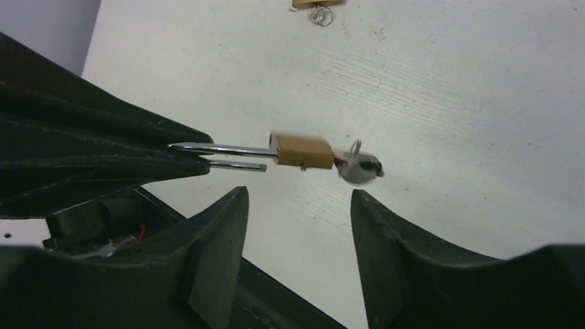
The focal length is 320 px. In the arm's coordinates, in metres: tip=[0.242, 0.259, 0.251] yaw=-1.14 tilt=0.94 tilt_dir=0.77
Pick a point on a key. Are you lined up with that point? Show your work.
Key: at (359, 167)
Going straight down, the gripper lands at: (386, 169)
Gap right in the picture ≈ 0.022 m (measured in the arm's xy plane; from this camera angle, the point appears left of the landing spot)
Gap up in the picture ≈ 0.012 m
Picture right, in the arm's axes = (cos(yaw), sin(yaw)) = (cos(-1.14), sin(-1.14)) = (0.418, -0.909)
Picture up, in the arm's axes = (-sin(yaw), cos(yaw)) = (0.909, 0.418)
Move = gap right × picture right + gap up × picture up = 0.022 × (0.418, -0.909) + 0.012 × (0.909, 0.418) = (0.020, -0.015) m
New position = tip + move = (0.242, 0.259) + (0.020, -0.015) = (0.262, 0.244) m
Distance to move = √(0.020² + (-0.015)²) = 0.025 m
Lined up (within 0.02 m)? 0.025 ≥ 0.02, so no
